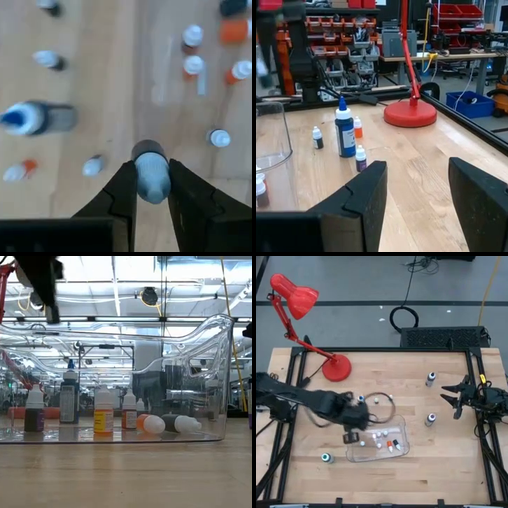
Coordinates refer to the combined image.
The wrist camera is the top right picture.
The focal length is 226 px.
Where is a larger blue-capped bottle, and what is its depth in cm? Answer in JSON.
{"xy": [345, 129], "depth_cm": 43.1}
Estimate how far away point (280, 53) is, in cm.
234.8
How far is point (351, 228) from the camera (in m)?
0.05
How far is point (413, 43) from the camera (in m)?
2.37
